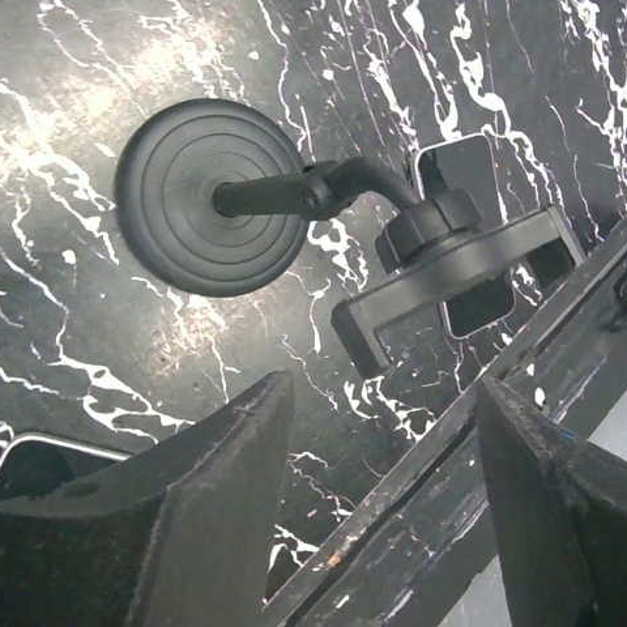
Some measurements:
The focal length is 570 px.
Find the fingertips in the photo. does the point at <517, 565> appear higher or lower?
The point at <517, 565> is lower in the photo.
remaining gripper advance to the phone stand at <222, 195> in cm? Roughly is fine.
Estimated 16 centimeters.
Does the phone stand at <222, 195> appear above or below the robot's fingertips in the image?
The phone stand at <222, 195> appears above the robot's fingertips in the image.
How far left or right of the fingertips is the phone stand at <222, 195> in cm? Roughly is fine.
Estimate: 9 centimeters left.
